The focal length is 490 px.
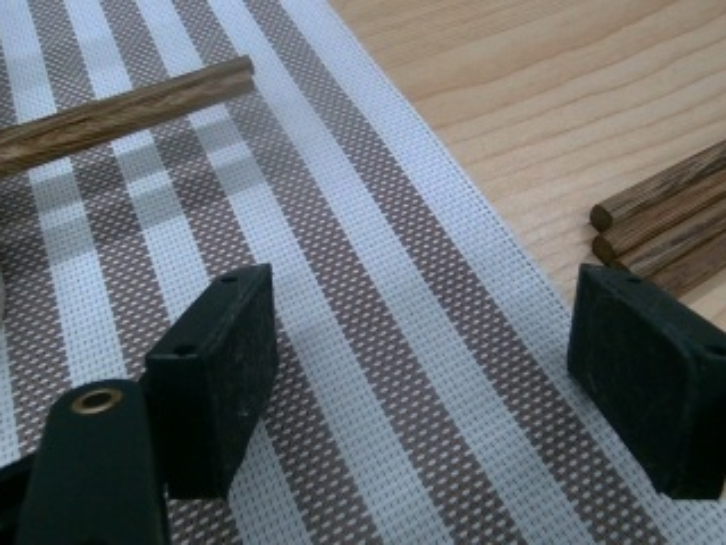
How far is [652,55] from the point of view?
15.5 cm

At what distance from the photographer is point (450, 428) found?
3.88 inches

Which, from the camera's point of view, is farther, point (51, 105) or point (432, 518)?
point (51, 105)

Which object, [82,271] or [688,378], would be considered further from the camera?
[82,271]

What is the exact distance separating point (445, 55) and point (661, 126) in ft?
0.223

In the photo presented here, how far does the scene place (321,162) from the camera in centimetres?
13.6

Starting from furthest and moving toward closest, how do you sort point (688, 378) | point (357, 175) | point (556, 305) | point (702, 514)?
point (357, 175) > point (556, 305) > point (702, 514) > point (688, 378)

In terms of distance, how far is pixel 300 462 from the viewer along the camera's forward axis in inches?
3.78

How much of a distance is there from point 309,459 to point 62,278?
74 millimetres

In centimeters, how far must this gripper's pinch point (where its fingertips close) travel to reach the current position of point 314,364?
2.7

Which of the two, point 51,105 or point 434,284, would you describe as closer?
point 434,284

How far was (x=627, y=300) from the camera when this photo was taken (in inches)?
2.98

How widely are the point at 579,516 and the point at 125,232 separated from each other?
4.71 inches

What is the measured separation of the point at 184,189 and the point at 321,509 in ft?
0.286

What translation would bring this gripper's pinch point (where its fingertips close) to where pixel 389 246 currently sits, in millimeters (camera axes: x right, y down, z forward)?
(-6, -14, 8)

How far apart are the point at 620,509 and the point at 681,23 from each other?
0.160m

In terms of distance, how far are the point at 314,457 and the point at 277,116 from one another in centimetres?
9.6

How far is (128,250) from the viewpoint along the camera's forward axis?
0.401 ft

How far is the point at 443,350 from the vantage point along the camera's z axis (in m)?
0.107

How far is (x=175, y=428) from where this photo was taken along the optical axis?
0.218 ft

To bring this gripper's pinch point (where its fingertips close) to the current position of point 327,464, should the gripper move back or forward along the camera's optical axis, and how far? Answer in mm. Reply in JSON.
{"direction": "back", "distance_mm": 18}

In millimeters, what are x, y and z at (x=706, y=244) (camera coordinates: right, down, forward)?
(80, -7, 112)

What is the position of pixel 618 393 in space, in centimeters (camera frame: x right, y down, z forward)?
(4.1, 2.0, 7.8)

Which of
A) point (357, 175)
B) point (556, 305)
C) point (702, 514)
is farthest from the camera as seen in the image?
point (357, 175)

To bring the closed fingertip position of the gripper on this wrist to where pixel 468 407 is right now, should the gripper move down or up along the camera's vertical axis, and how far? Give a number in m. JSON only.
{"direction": "down", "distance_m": 0.020}

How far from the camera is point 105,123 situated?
0.111m

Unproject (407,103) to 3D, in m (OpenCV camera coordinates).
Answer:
(0.013, -0.050, 0.146)
